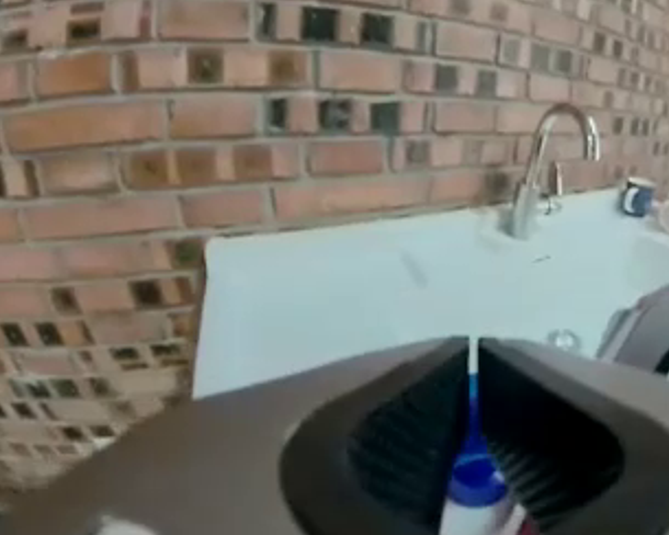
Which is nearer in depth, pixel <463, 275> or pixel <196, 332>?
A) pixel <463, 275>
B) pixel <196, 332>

A

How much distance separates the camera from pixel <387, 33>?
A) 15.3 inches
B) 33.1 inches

A

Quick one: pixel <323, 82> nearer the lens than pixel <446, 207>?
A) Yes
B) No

A

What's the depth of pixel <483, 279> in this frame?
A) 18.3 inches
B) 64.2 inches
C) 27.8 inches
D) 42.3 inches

A

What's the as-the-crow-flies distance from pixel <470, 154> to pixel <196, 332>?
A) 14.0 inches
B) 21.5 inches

B

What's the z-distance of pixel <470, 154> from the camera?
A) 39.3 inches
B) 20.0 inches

B

